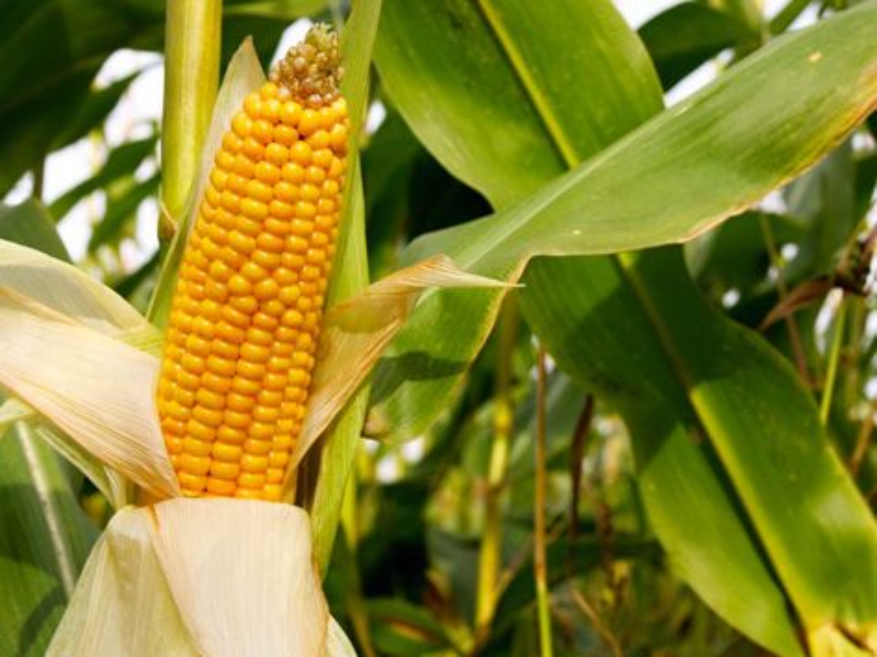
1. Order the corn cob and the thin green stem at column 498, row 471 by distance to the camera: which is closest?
the corn cob
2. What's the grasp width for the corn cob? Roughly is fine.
about 5 cm
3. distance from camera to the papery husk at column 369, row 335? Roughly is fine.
about 67 cm
